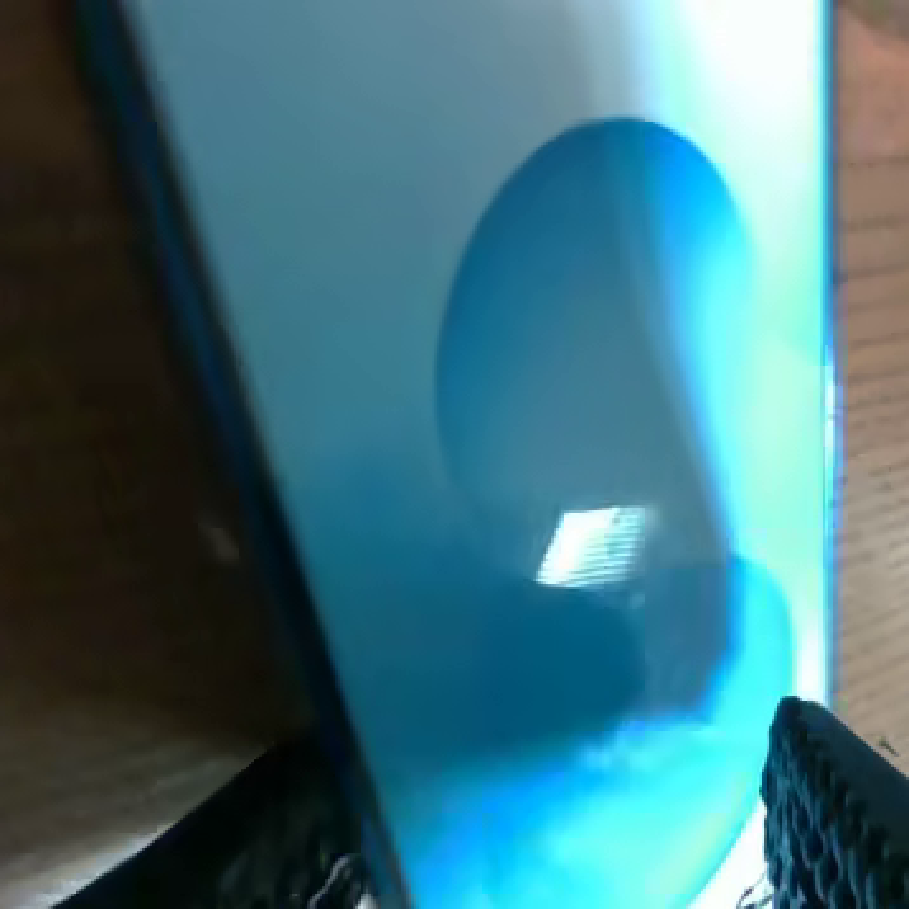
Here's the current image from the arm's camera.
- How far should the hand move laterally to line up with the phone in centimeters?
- Left: 0.6 cm
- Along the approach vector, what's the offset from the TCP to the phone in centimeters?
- 0.7 cm
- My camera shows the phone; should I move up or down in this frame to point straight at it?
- Up
